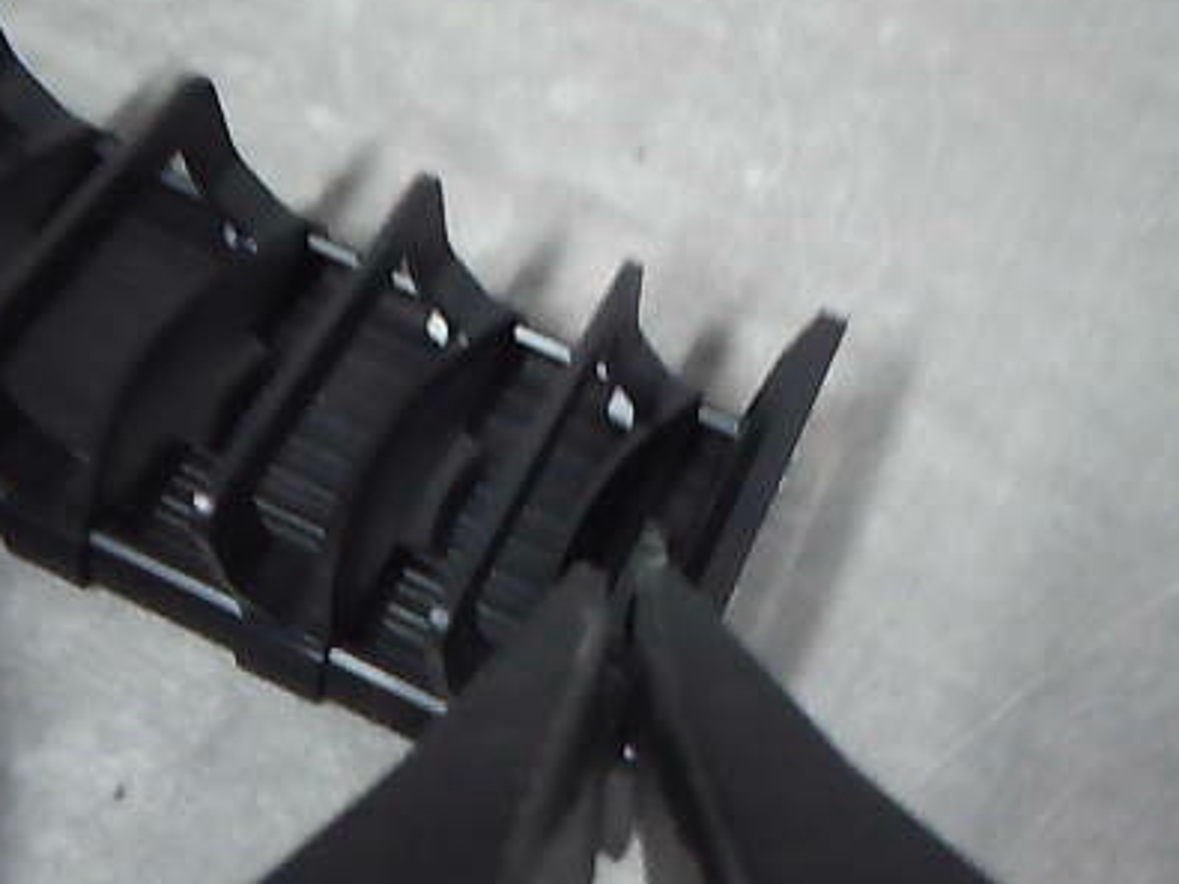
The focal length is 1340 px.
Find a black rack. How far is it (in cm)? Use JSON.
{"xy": [37, 318], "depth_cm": 31.7}
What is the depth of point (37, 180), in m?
0.364
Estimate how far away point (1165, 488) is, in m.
0.391
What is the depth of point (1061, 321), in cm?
41.9
